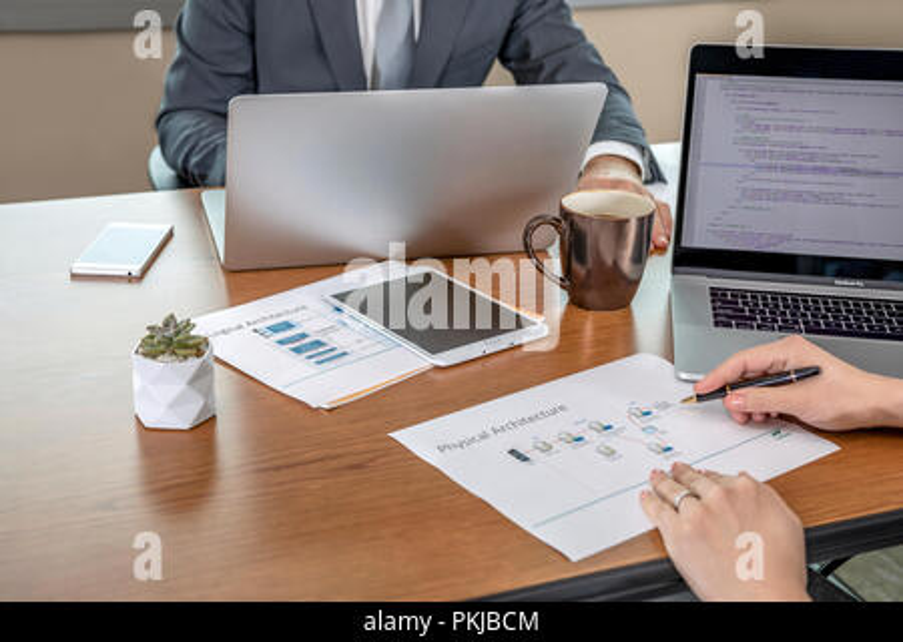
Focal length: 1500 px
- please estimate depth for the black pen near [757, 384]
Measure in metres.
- Close to 1.177 metres.
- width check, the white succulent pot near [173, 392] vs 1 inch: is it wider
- Yep.
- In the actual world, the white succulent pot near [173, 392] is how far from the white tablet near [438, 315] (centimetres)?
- Roughly 27.3 centimetres.
